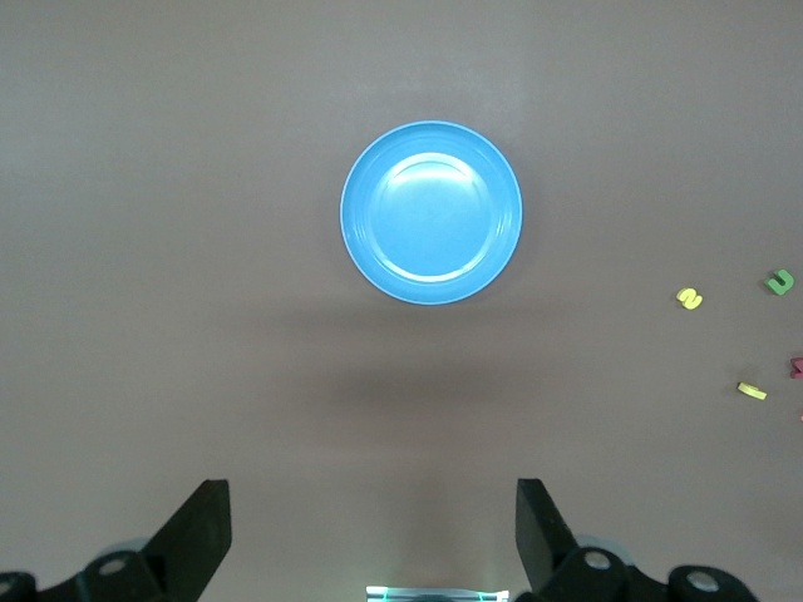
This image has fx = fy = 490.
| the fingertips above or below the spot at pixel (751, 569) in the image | Above |
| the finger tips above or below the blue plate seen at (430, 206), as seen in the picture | Below |
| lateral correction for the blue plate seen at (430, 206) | Right |
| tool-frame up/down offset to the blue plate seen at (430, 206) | Up: 14.0 cm |
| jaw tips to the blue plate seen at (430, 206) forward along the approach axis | 39.3 cm |
